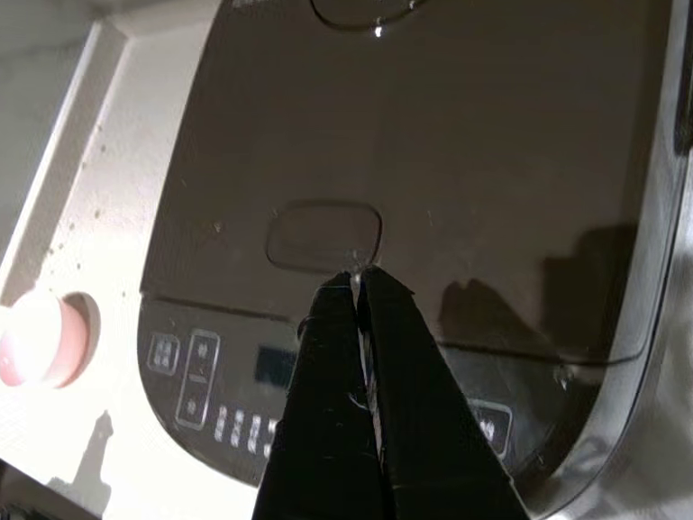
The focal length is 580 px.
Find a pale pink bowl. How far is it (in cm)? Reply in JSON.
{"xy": [44, 337], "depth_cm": 69.1}
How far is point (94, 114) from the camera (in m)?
0.764
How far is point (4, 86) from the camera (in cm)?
69.8
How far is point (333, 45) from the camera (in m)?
0.269
